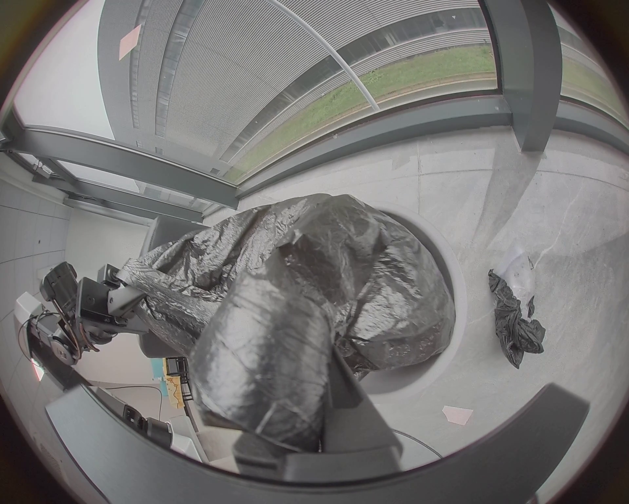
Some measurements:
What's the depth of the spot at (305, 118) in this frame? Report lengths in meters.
roughly 0.477 m
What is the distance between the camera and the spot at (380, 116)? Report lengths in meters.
roughly 0.391 m
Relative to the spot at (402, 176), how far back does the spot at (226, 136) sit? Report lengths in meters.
roughly 0.204 m
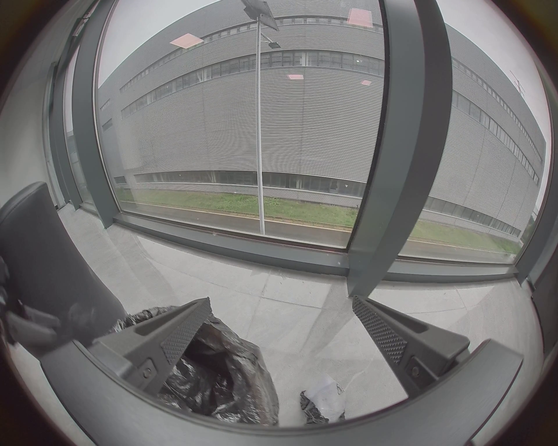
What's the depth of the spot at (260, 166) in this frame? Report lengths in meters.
roughly 0.432 m
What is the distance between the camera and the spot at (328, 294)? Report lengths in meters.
roughly 0.418 m
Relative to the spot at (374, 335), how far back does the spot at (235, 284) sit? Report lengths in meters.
roughly 0.383 m
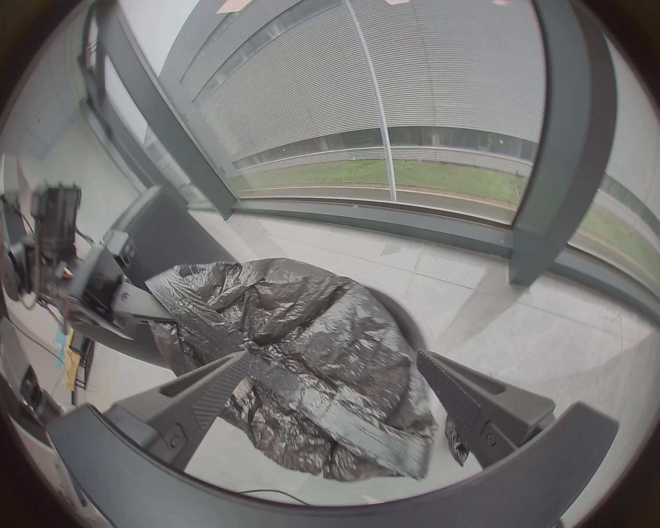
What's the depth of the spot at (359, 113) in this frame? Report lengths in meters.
roughly 0.374 m
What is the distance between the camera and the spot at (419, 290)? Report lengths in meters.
roughly 0.425 m
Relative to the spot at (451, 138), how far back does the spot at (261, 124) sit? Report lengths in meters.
roughly 0.212 m
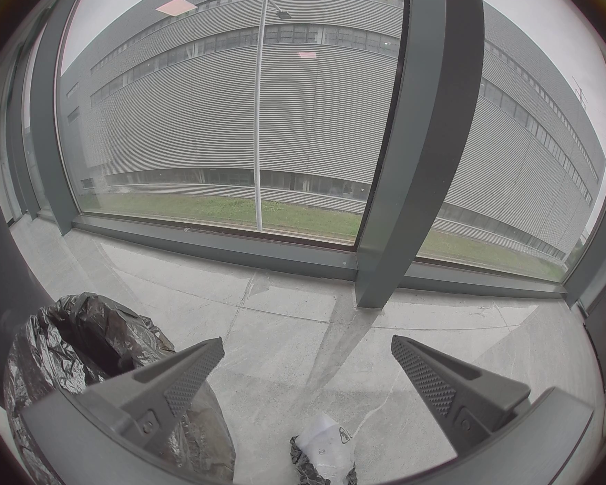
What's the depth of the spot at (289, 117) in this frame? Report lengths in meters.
roughly 0.335 m
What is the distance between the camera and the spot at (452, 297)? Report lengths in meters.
roughly 0.414 m
